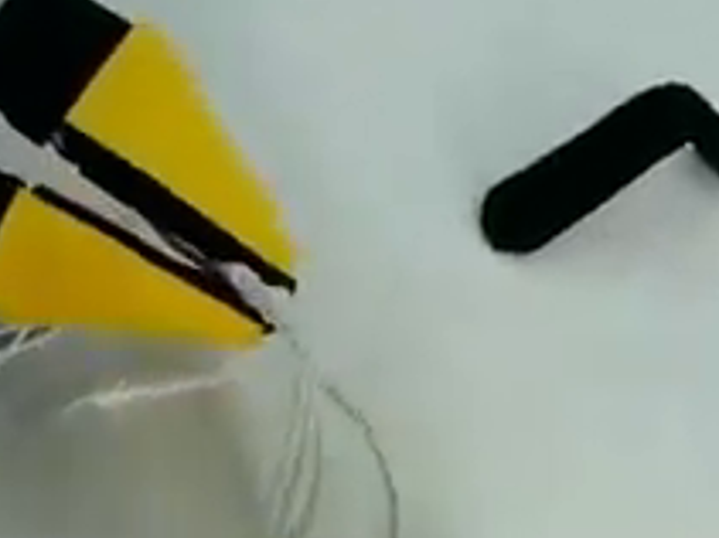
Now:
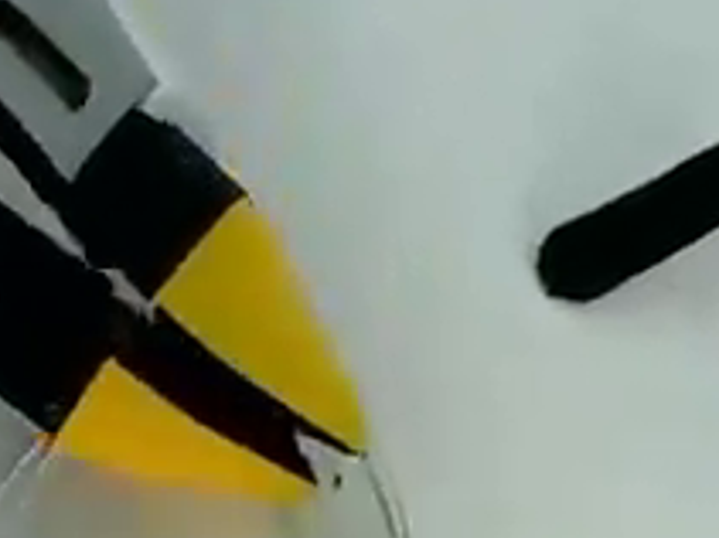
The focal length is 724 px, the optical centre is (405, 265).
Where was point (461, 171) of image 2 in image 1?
[393, 146]
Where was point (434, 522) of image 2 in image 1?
[401, 477]
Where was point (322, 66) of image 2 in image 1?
[249, 60]
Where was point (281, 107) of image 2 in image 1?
[212, 101]
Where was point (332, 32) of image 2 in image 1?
[256, 29]
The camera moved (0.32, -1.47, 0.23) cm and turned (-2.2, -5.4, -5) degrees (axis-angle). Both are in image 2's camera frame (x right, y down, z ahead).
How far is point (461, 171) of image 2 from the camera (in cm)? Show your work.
In image 1: (393, 146)
Lens distortion: small
Without the rotation = (393, 146) rotated by (2.2, 5.4, 5) degrees = (473, 119)
Parallax in y = 119 - 171 = -52 px
Pixels from centre = 119 - 265 = -146 px
Depth = (focal length × move down - pixels from centre × move ahead) / parallax = (724 × (-1.47) - (-146) × 0.23) / (-52) = (-1064.28 - (-33.58)) / (-52) = -1030.7 / (-52) = 19.8 cm
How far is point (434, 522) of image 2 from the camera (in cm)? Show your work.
In image 1: (401, 477)
Lens distortion: too large to triangulate
Depth by eye ≈ 14.3 cm
